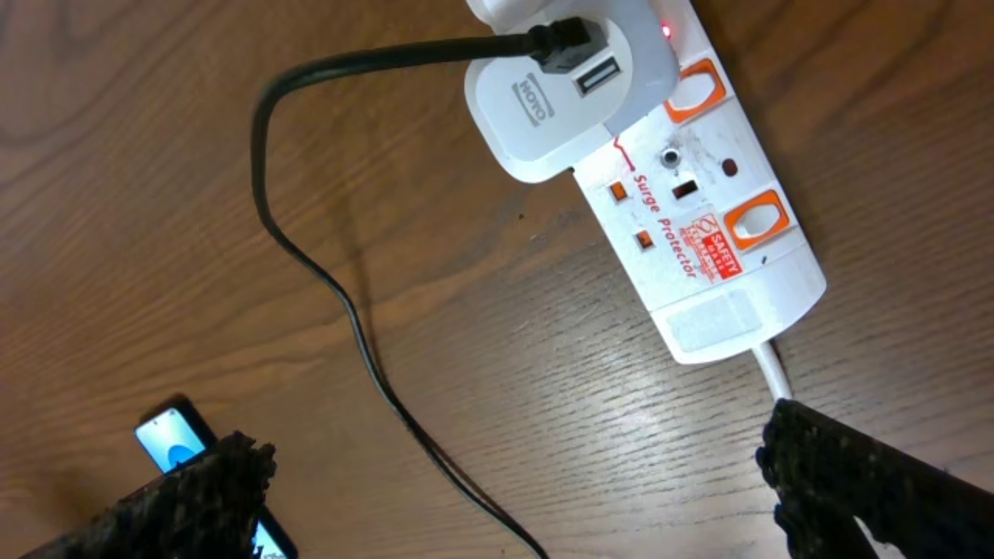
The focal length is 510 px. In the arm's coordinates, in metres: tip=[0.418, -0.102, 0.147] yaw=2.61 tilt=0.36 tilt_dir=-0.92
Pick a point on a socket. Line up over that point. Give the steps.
Socket: at (699, 233)
Where the gripper would land: (604, 258)
Gap right in the picture ≈ 0.039 m
Gap up in the picture ≈ 0.020 m
Picture right, in the arm's axes = (cos(yaw), sin(yaw)) = (cos(2.61), sin(2.61)) = (-0.862, 0.507)
Picture up, in the arm's axes = (-sin(yaw), cos(yaw)) = (-0.507, -0.862)
Move = gap right × picture right + gap up × picture up = 0.039 × (-0.862, 0.507) + 0.020 × (-0.507, -0.862) = (-0.044, 0.003) m
Target = tip + move = (0.418, -0.102) + (-0.044, 0.003) = (0.374, -0.099) m
Length of the move = √((-0.044)² + 0.003²) = 0.044 m
Lined up before moving (within 0.02 m)? 0.044 ≥ 0.02, so no
